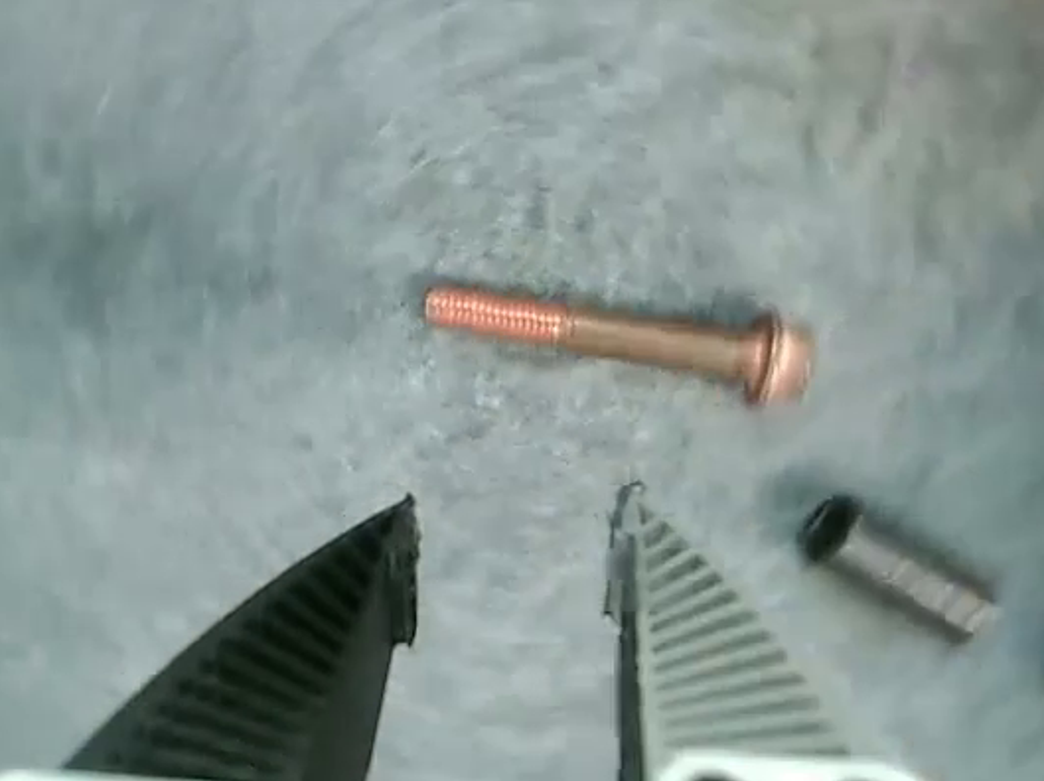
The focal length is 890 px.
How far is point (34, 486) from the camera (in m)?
0.203
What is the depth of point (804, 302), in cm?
17.9
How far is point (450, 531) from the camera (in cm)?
19.6
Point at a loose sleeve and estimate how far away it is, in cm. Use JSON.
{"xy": [896, 565], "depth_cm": 17.5}
